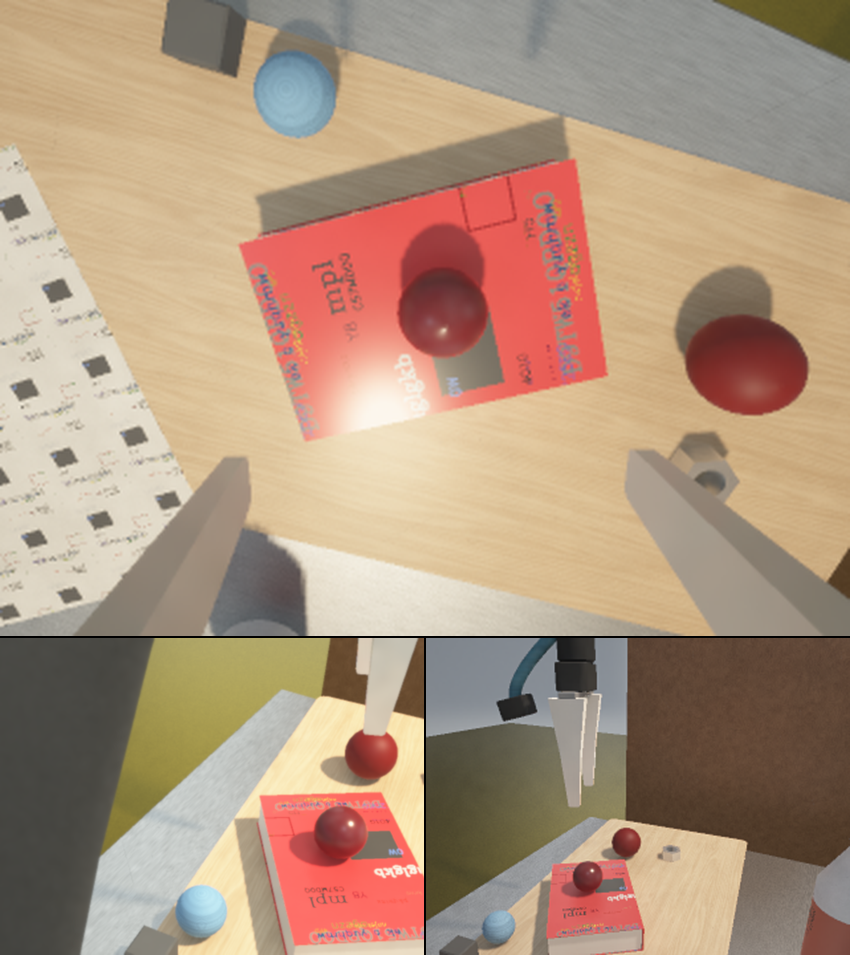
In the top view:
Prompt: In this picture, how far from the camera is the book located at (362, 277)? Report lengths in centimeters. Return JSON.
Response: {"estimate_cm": 24.4}

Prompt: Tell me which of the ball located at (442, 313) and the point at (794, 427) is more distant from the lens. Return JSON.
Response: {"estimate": "point at (794, 427)"}

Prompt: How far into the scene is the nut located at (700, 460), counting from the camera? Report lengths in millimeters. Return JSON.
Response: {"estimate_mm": 308}

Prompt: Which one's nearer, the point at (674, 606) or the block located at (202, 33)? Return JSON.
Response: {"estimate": "block located at (202, 33)"}

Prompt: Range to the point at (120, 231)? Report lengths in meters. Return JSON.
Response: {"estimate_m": 0.263}

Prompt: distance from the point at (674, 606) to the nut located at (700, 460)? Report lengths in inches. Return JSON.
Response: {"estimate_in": 5.1}

